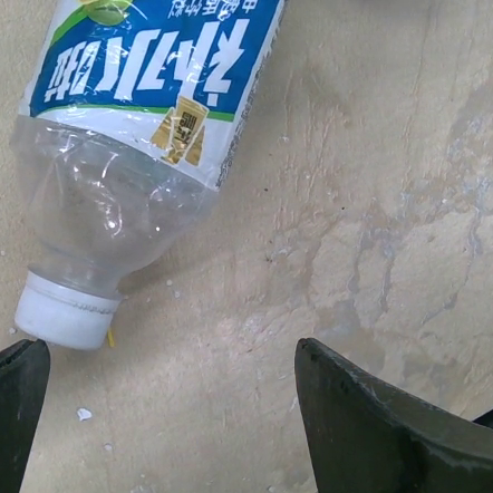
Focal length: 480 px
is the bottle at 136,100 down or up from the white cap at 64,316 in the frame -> Up
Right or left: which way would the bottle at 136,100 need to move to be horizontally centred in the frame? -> Right
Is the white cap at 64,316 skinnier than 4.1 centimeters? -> Yes
